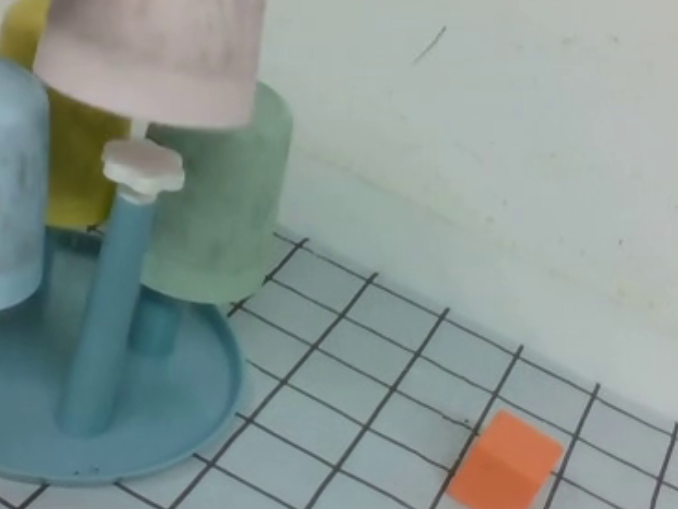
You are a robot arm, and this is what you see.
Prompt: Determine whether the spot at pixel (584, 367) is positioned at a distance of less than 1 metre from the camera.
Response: Yes.

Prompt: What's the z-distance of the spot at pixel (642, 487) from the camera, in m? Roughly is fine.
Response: The spot at pixel (642, 487) sits about 0.54 metres away.

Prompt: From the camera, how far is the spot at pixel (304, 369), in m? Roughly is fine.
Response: 0.53 metres from the camera.

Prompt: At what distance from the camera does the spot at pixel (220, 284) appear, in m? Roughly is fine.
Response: About 0.45 metres.

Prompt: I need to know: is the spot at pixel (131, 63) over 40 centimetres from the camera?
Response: No.

